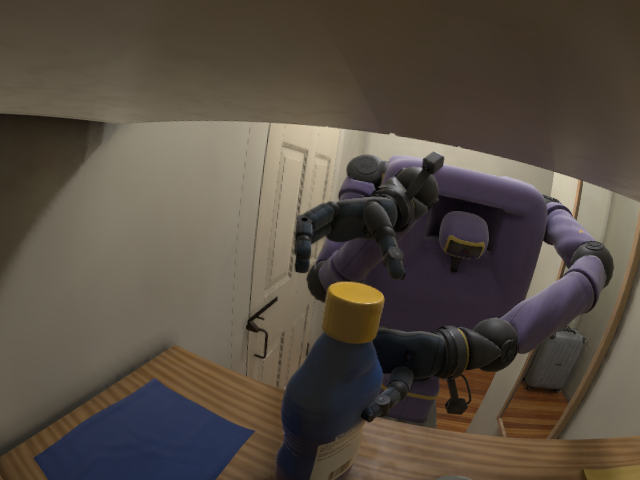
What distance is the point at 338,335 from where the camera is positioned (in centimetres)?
23.7

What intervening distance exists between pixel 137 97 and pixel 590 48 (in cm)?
23.8

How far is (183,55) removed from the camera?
96mm

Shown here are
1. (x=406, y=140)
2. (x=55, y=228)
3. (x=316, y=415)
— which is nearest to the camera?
(x=316, y=415)

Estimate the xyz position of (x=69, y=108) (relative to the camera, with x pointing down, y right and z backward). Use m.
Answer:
(-0.120, -0.229, -0.192)

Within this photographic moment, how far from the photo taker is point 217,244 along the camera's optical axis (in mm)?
662

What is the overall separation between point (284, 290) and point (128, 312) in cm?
75.7

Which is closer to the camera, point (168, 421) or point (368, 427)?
point (168, 421)

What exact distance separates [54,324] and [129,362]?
182mm

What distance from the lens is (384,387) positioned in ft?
2.691

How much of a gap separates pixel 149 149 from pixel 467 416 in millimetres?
2127

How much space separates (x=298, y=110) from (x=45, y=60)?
159mm

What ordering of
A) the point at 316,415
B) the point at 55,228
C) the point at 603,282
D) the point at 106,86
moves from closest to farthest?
the point at 106,86 < the point at 316,415 < the point at 55,228 < the point at 603,282

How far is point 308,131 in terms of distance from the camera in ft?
3.462

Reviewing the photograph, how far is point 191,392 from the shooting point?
41.9 cm

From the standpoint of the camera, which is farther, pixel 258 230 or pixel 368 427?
pixel 258 230

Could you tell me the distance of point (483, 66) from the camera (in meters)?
0.071

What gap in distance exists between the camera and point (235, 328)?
0.816 metres

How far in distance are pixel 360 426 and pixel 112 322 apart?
15.61 inches

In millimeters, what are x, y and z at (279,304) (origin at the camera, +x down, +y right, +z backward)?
(246, -154, -1134)

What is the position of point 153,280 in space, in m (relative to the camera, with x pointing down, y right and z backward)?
(0.072, -0.295, -0.479)

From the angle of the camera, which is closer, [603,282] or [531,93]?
[531,93]

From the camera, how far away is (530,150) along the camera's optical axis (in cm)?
15.9
